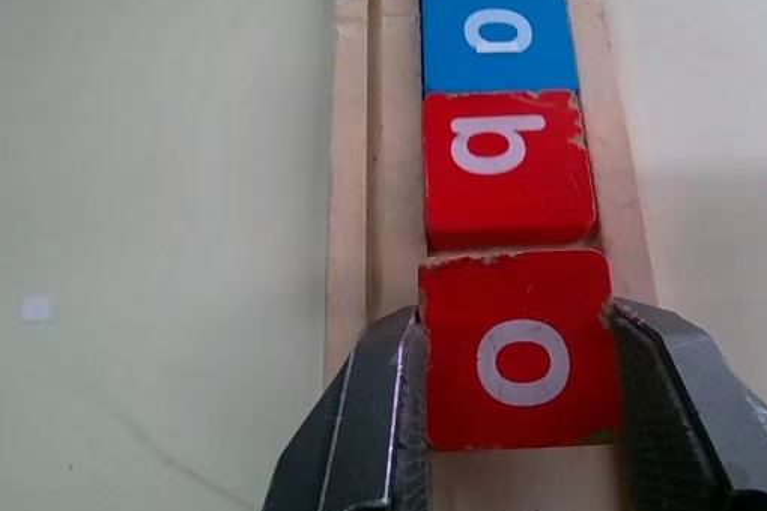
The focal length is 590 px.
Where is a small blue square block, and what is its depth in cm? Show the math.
Location: (497, 33)
Opposite edges: (424, 36), (571, 33)
Apparent size = √((571 - 424)² + (36 - 33)²) = 147 px
Real size ≈ 3.2 cm
Distance = focal length × real size / apparent size = 590 × 3.2 / 147 = 12.8 cm
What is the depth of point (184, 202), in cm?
12.2
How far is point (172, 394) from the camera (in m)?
0.11
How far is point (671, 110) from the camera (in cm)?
13.0
